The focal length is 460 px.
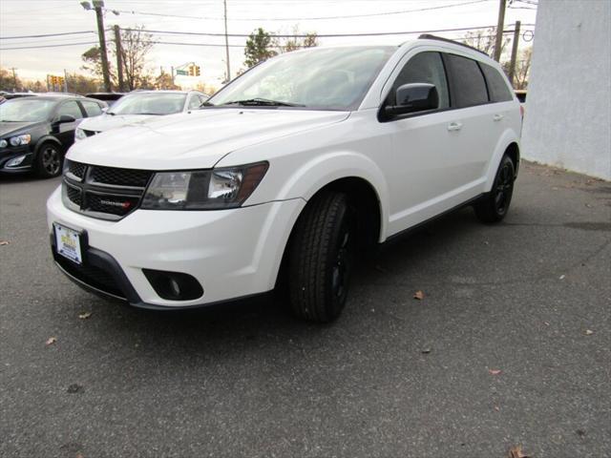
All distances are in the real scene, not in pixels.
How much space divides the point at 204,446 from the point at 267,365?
0.59 metres

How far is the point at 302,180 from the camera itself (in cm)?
229

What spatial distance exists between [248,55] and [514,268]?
4452cm

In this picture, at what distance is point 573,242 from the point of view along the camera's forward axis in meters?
4.46

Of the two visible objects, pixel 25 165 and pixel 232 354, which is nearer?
pixel 232 354

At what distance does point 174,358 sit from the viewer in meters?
2.44

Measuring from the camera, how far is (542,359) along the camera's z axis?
8.04 feet

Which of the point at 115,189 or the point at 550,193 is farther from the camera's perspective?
the point at 550,193

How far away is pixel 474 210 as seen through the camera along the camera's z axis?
5.45 metres

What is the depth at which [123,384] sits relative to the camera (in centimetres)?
223

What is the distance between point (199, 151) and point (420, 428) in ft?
5.12

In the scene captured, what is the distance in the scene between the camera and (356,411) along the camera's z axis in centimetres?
205

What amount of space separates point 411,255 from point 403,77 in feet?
5.18

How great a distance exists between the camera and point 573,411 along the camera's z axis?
2043mm

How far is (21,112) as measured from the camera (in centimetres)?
845

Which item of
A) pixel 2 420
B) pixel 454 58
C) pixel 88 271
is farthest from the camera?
pixel 454 58

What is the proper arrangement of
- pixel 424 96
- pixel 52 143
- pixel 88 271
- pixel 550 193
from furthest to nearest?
pixel 52 143 → pixel 550 193 → pixel 424 96 → pixel 88 271

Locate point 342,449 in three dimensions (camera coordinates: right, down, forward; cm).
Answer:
(15, 88, 183)

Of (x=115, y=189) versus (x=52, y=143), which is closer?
(x=115, y=189)

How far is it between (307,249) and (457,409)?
40.7 inches

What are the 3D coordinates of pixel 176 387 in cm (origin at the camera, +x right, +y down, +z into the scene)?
(-62, 76, 221)

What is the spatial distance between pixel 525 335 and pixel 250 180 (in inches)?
72.9

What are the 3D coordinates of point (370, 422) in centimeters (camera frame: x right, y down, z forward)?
(28, 83, 198)
